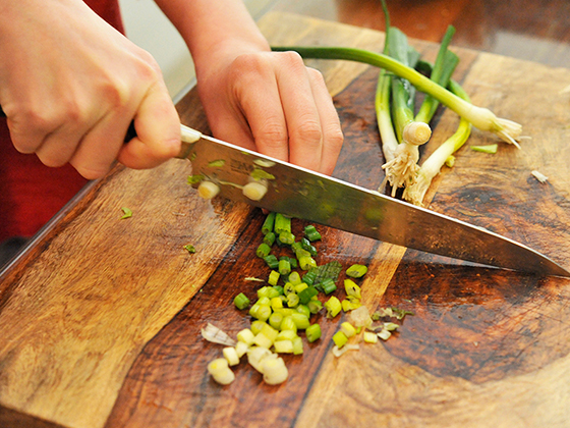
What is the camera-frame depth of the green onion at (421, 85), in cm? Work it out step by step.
Edge pixels: (271, 47), (517, 144)
Physical size parallel to the image plane: about 15.8 cm
Apparent size = sqrt((517 - 271)^2 + (144 - 47)^2) = 264 px
Focal length: about 1160 px
Distance = focal length * physical size / apparent size = 1160 * 15.8 / 264 = 69.4 cm
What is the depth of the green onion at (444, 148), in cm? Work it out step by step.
Edge pixels: (465, 91), (417, 205)
Physical size parallel to the image plane: about 7.0 cm
Apparent size = sqrt((465 - 417)^2 + (205 - 91)^2) = 124 px
Distance = focal length * physical size / apparent size = 1160 * 7.0 / 124 = 65.5 cm
